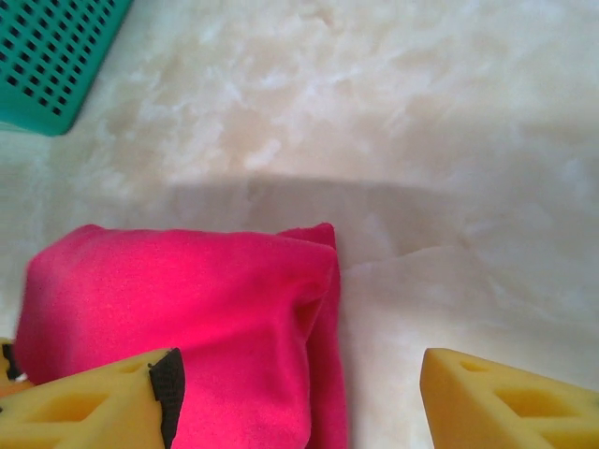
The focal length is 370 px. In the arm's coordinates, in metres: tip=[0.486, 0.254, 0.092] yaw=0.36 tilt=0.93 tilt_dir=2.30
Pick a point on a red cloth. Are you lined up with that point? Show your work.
Red cloth: pixel (246, 301)
Spot straight below the gripper: (379, 373)
Offset right in the picture ≈ -0.041 m
Offset up in the picture ≈ 0.027 m
Picture right, in the arm's axes = (cos(yaw), sin(yaw)) = (cos(0.36), sin(0.36)) = (0.936, 0.352)
Picture up, in the arm's axes = (-sin(yaw), cos(yaw)) = (-0.352, 0.936)
Move = offset right × picture right + offset up × picture up = -0.041 × (0.936, 0.352) + 0.027 × (-0.352, 0.936) = (-0.048, 0.011) m
New position = tip + move = (0.486, 0.254) + (-0.048, 0.011) = (0.438, 0.265) m
Length of the move = √((-0.048)² + 0.011²) = 0.049 m
Lined up (within 0.02 m)? 0.049 ≥ 0.02, so no
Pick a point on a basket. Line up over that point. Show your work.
Basket: pixel (54, 41)
Spot straight below the gripper: (379, 373)
Offset right in the picture ≈ -0.230 m
Offset up in the picture ≈ 0.253 m
Picture right, in the arm's axes = (cos(yaw), sin(yaw)) = (cos(0.36), sin(0.36)) = (0.936, 0.352)
Picture up, in the arm's axes = (-sin(yaw), cos(yaw)) = (-0.352, 0.936)
Move = offset right × picture right + offset up × picture up = -0.230 × (0.936, 0.352) + 0.253 × (-0.352, 0.936) = (-0.304, 0.156) m
New position = tip + move = (0.486, 0.254) + (-0.304, 0.156) = (0.182, 0.410) m
Length of the move = √((-0.304)² + 0.156²) = 0.342 m
Lined up already (within 0.02 m)? 0.342 ≥ 0.02, so no
